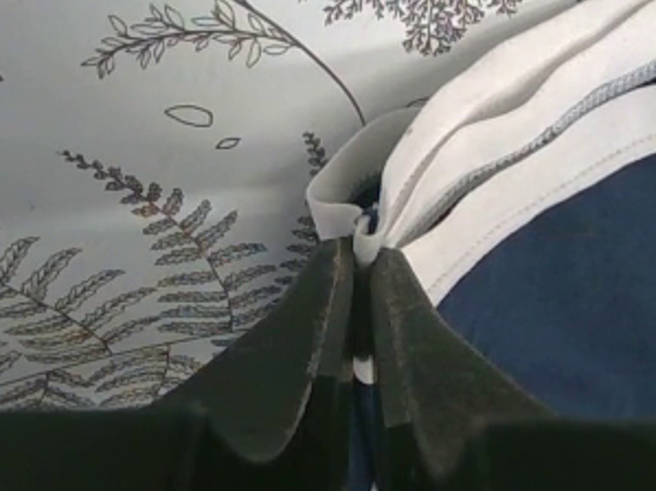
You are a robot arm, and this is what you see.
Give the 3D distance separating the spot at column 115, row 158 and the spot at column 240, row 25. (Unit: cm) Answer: 3.3
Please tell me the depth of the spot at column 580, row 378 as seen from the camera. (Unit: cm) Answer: 21.8
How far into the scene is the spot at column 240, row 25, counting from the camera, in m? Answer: 0.143
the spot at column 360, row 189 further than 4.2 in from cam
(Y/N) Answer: Y.
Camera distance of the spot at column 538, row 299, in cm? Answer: 19.5
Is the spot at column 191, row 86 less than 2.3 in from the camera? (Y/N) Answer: N.
